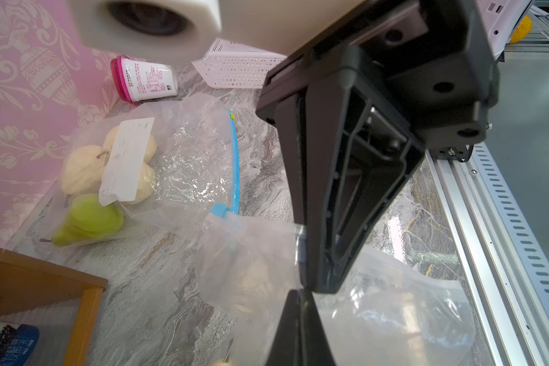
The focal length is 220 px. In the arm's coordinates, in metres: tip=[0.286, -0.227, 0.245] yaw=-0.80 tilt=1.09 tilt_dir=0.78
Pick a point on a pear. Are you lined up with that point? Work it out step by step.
Pear: at (93, 221)
Where the gripper would land if lowered straight down: (304, 326)
Error right in the image ≈ -0.296 m
Error up in the image ≈ 0.117 m
Image right, in the arm's axes = (cos(yaw), sin(yaw)) = (cos(-0.80), sin(-0.80)) = (0.697, -0.717)
Image up, in the arm's axes = (-sin(yaw), cos(yaw)) = (0.717, 0.697)
Move = error right * image right + error up * image up = -0.296 * (0.697, -0.717) + 0.117 * (0.717, 0.697) = (-0.122, 0.294) m
Target = tip + move = (0.286, -0.227) + (-0.122, 0.294) = (0.164, 0.067) m
Length of the move = sqrt((-0.122)^2 + 0.294^2) = 0.318 m
Lined up (within 0.02 m)? 0.318 >= 0.02, so no
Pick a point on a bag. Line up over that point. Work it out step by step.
Bag: at (184, 177)
Where the gripper would land if lowered straight down: (304, 326)
Error right in the image ≈ -0.226 m
Error up in the image ≈ 0.227 m
Image right, in the arm's axes = (cos(yaw), sin(yaw)) = (cos(-0.80), sin(-0.80)) = (0.697, -0.717)
Image up, in the arm's axes = (-sin(yaw), cos(yaw)) = (0.717, 0.697)
Move = error right * image right + error up * image up = -0.226 * (0.697, -0.717) + 0.227 * (0.717, 0.697) = (0.005, 0.320) m
Target = tip + move = (0.286, -0.227) + (0.005, 0.320) = (0.291, 0.093) m
Length of the move = sqrt(0.005^2 + 0.320^2) = 0.320 m
Lined up to begin with (within 0.02 m)? 0.320 >= 0.02, so no
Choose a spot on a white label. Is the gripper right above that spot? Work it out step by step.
White label: at (122, 175)
Where the gripper would land if lowered straight down: (304, 326)
Error right in the image ≈ -0.244 m
Error up in the image ≈ 0.159 m
Image right, in the arm's axes = (cos(yaw), sin(yaw)) = (cos(-0.80), sin(-0.80)) = (0.697, -0.717)
Image up, in the arm's axes = (-sin(yaw), cos(yaw)) = (0.717, 0.697)
Move = error right * image right + error up * image up = -0.244 * (0.697, -0.717) + 0.159 * (0.717, 0.697) = (-0.056, 0.286) m
Target = tip + move = (0.286, -0.227) + (-0.056, 0.286) = (0.230, 0.059) m
Length of the move = sqrt((-0.056)^2 + 0.286^2) = 0.291 m
Lined up (within 0.02 m)? 0.291 >= 0.02, so no
